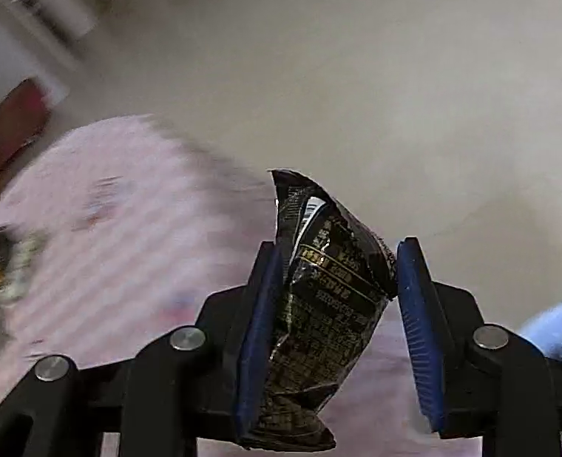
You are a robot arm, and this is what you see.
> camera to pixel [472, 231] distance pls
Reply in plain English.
Looks like 917 millimeters.
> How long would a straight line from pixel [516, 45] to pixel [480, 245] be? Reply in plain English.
Roughly 601 millimeters in a straight line.
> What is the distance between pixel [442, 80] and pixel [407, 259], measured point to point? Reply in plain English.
Looks like 1194 millimeters.
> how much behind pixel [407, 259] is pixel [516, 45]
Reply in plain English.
Close to 943 millimeters.
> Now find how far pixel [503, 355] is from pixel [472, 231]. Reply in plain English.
They're about 919 millimeters apart.
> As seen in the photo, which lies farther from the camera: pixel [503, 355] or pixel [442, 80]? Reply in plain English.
Pixel [442, 80] is further.
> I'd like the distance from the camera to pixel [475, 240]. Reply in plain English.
It's 902 millimeters away.
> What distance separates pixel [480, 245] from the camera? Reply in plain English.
Roughly 890 millimeters from the viewpoint.
